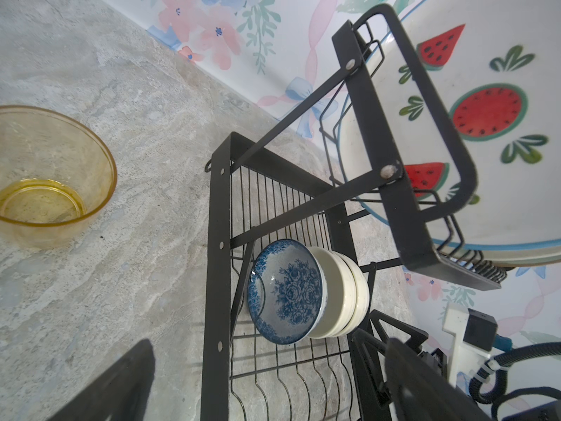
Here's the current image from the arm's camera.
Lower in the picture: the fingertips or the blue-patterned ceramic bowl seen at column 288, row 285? The fingertips
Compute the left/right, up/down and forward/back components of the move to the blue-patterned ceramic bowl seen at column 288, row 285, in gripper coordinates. Right: 2.9 centimeters, then down: 14.3 centimeters, then forward: 19.4 centimeters
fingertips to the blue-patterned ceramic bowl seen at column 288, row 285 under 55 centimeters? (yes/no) Yes
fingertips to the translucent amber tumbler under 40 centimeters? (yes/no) Yes
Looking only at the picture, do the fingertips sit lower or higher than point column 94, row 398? Higher
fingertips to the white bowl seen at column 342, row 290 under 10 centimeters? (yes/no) No
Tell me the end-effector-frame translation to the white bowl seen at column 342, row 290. Right: 9.3 centimeters, then down: 12.2 centimeters, then forward: 16.2 centimeters
